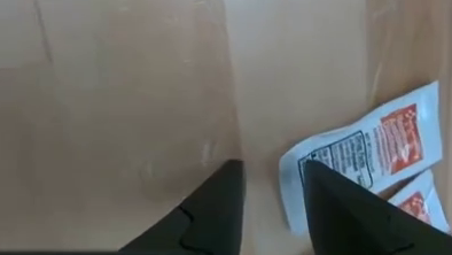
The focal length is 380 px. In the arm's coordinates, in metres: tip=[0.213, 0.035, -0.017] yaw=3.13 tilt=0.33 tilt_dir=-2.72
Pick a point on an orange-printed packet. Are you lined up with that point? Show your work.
Orange-printed packet: pixel (383, 148)
Spot straight below the gripper: (267, 165)
Error right in the image ~ 0.041 m
Error up in the image ~ 0.001 m
Image right, in the arm's axes = (cos(yaw), sin(yaw)) = (cos(3.13), sin(3.13)) = (-1.000, 0.012)
Image up, in the arm's axes = (-sin(yaw), cos(yaw)) = (-0.012, -1.000)
Move = error right * image right + error up * image up = 0.041 * (-1.000, 0.012) + 0.001 * (-0.012, -1.000) = (-0.041, -0.001) m
New position = tip + move = (0.213, 0.035) + (-0.041, -0.001) = (0.172, 0.034) m
Distance to move = sqrt((-0.041)**2 + (-0.001)**2) = 0.041 m
Lined up (within 0.02 m)? 0.041 >= 0.02, so no
